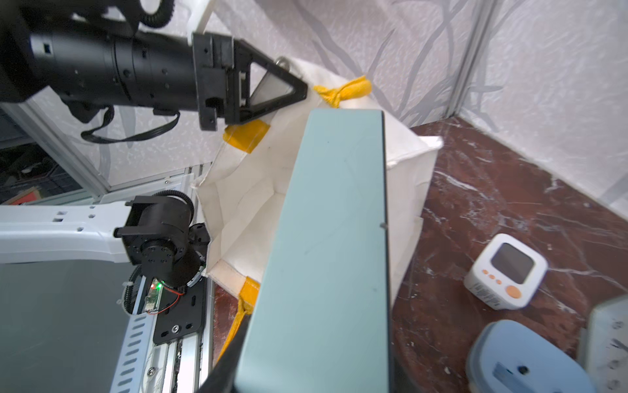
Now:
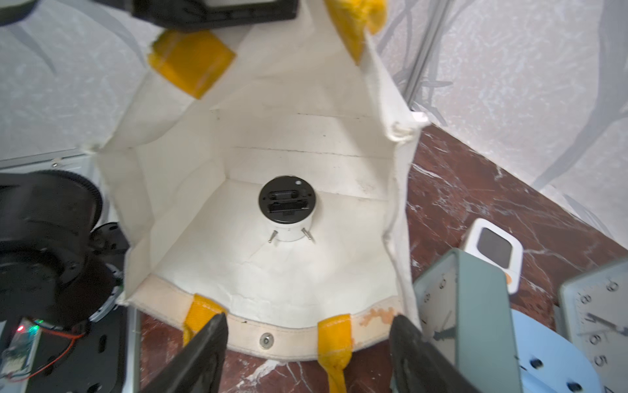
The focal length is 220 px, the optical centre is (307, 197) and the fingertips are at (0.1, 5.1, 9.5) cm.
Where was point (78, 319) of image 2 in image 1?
[181, 283]
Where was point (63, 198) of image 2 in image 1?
[176, 211]
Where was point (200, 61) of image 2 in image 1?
[250, 133]
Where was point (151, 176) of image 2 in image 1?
[223, 196]
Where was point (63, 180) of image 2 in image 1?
[175, 198]
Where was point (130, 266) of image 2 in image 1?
[210, 253]
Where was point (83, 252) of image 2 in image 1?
[185, 242]
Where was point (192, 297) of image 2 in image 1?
[244, 278]
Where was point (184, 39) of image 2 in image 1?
[240, 126]
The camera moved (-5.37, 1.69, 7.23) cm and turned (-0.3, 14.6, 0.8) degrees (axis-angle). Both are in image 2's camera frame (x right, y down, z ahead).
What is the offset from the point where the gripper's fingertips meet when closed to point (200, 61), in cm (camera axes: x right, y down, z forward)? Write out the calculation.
Same point in image 1: (250, 133)
Lens distortion: small
Corrected for the turn = (250, 133) rotated by (0.3, -14.6, -0.8) degrees = (183, 126)
Disparity in y = 126 - 61 = 65 px
Pixels from centre = 126 - 197 = -71 px
Depth = (focal length * move down - pixels from centre * move ahead) / disparity = (220 * 1.69 - (-71) * 7.23) / 65 = (371.8 - (-513.33)) / 65 = 885.13 / 65 = 13.6 cm
Right of the camera: about -6.6 cm
Down from the camera: about -7.9 cm
From the fingertips = (right, down, depth) - fingertips = (-6.6, -7.9, 13.6) - (0.1, 5.1, 9.5) = (-6.7, -13.0, 4.1) cm
Between the fingers? no
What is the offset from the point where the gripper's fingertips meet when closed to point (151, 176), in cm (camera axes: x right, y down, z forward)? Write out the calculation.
Same point in image 1: (223, 196)
Lens distortion: small, but non-square pixels can throw off triangulation
Depth: about 18.6 cm
Right of the camera = (x - centre x) * depth / focal length = (151 - 307) * 18.6 / 220 = -13.2 cm
Down from the camera = (y - centre y) * depth / focal length = (176 - 197) * 18.6 / 220 = -1.8 cm
From the fingertips = (right, down, depth) - fingertips = (-13.2, -1.8, 18.6) - (0.1, 5.1, 9.5) = (-13.3, -6.9, 9.1) cm
Between the fingers? no
